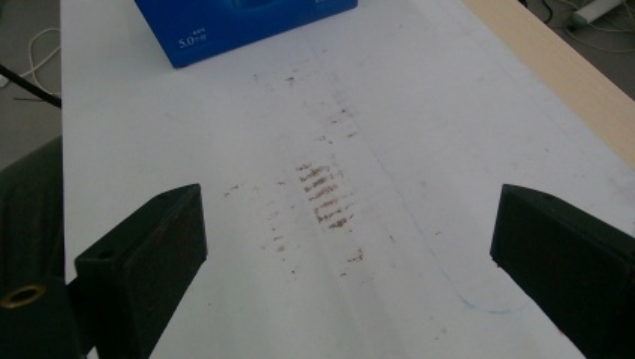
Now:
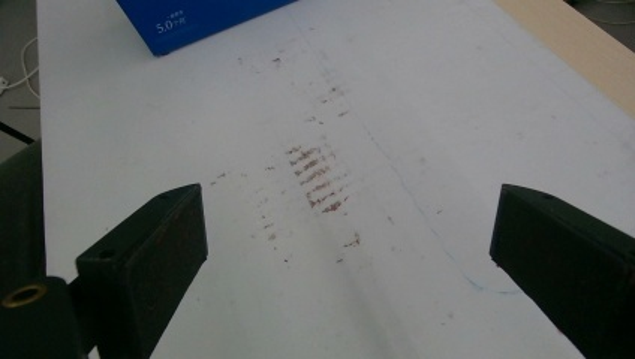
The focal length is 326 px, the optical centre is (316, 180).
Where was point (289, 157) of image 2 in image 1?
[300, 174]
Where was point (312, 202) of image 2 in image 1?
[319, 218]
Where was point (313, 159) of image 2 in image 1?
[322, 176]
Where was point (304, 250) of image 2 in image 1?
[311, 263]
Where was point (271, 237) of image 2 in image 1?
[280, 248]
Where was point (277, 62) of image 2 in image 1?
[291, 81]
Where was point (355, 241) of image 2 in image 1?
[358, 257]
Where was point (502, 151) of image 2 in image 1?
[498, 179]
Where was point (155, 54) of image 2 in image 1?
[174, 66]
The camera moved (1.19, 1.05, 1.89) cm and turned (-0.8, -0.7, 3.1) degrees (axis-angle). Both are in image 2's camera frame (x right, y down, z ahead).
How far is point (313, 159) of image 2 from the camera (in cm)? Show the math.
Same point in image 1: (322, 176)
Lens distortion: small
Without the rotation = (322, 176) rotated by (0.8, 0.7, -3.1) degrees = (326, 171)
Shift in x = 326 − 313 = 13 px
Pixels from centre = 326 − 316 = 10 px
Depth = (focal length × move right − pixels from centre × move ahead) ÷ shift = (326 × 1.19 − 10 × 1.89) ÷ 13 = (387.94 − 18.9) ÷ 13 = 369.04 ÷ 13 = 28.4 cm
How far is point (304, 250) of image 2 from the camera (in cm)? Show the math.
Same point in image 1: (311, 263)
Lens distortion: small
Without the rotation = (311, 263) rotated by (0.8, 0.7, -3.1) degrees = (319, 258)
Shift in x = 319 − 304 = 15 px
Pixels from centre = 319 − 316 = 3 px
Depth = (focal length × move right − pixels from centre × move ahead) ÷ shift = (326 × 1.19 − 3 × 1.89) ÷ 15 = (387.94 − 5.67) ÷ 15 = 382.27 ÷ 15 = 25.5 cm
